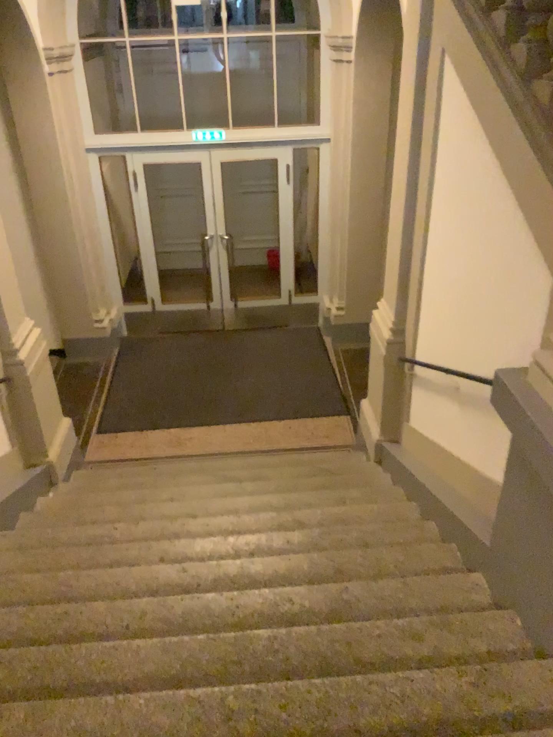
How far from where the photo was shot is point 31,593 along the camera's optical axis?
2.96 metres

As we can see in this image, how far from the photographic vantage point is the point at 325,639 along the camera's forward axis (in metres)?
2.42

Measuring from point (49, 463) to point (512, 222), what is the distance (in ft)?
12.3

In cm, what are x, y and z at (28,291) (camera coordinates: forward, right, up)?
(496, -198, 56)

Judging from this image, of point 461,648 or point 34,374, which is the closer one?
point 461,648

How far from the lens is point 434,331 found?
3.83m

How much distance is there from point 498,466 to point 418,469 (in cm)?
120

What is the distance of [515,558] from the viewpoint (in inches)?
96.1

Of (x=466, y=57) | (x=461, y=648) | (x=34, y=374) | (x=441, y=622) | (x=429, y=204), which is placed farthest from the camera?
(x=34, y=374)

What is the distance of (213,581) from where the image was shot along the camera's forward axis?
9.78ft

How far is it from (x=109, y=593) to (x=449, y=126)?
9.69ft

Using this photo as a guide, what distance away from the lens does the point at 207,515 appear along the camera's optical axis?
3.94 meters

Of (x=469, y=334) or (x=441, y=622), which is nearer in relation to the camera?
(x=441, y=622)

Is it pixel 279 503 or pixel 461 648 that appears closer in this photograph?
pixel 461 648

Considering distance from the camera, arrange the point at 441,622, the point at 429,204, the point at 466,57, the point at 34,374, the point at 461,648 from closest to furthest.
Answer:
1. the point at 461,648
2. the point at 441,622
3. the point at 466,57
4. the point at 429,204
5. the point at 34,374

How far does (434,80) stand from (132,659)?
10.9ft

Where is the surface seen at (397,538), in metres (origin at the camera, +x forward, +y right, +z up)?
(3.37, 0.67, -0.97)

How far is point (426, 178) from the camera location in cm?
378

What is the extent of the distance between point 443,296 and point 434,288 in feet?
0.51

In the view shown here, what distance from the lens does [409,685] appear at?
2.11 metres

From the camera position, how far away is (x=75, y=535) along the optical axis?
3.66m

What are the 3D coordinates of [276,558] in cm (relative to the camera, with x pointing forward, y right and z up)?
(322, 1, -104)

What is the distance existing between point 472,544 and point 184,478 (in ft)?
8.21
